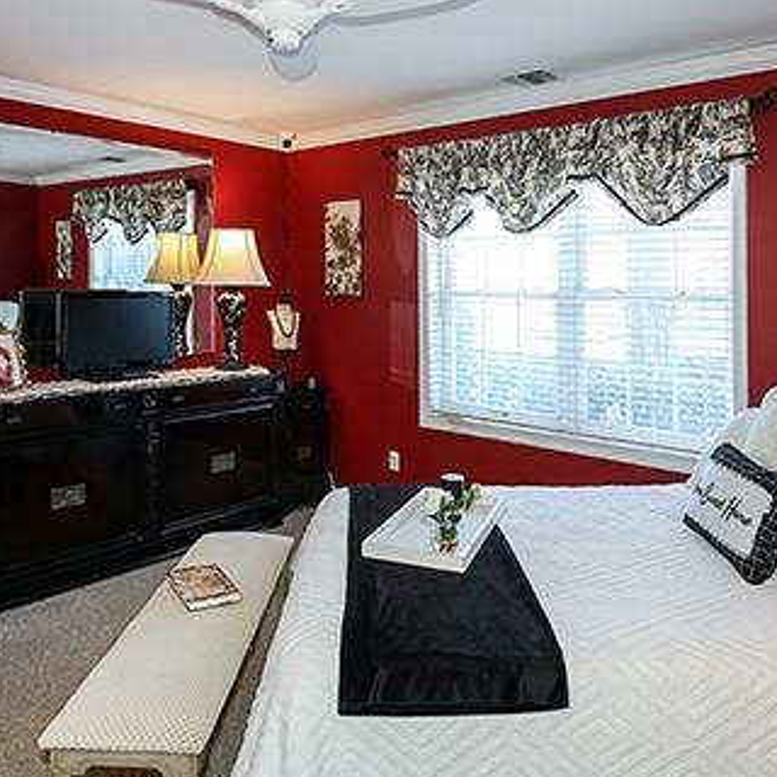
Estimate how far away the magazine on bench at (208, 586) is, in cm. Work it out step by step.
Edge pixels: (172, 591), (235, 583)
Real span ≈ 19.6 cm
Span in the image = sqrt((235 - 172)^2 + (591 - 583)^2) = 64 px
Focal length ≈ 770 px
Depth = focal length * real span / span in the image = 770 * 19.6 / 64 = 235.8 cm
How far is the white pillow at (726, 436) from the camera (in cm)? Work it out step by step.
Edge pixels: (759, 409), (688, 486)
Real span ≈ 37.3 cm
Span in the image = sqrt((759 - 688)^2 + (486 - 409)^2) = 105 px
Depth = focal length * real span / span in the image = 770 * 37.3 / 105 = 273.5 cm
